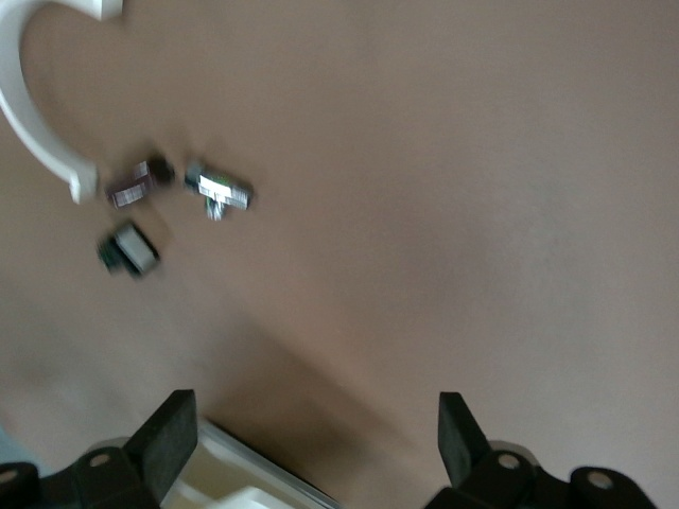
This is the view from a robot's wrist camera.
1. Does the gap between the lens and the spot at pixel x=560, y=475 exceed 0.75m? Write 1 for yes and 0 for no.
0
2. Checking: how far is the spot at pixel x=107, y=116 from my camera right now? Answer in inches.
14.0in
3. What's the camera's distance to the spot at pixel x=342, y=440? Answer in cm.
55.1cm
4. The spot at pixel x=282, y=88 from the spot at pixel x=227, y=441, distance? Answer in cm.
49.3cm
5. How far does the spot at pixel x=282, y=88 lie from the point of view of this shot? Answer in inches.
12.3in
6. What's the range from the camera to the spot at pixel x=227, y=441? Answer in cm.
58.6cm
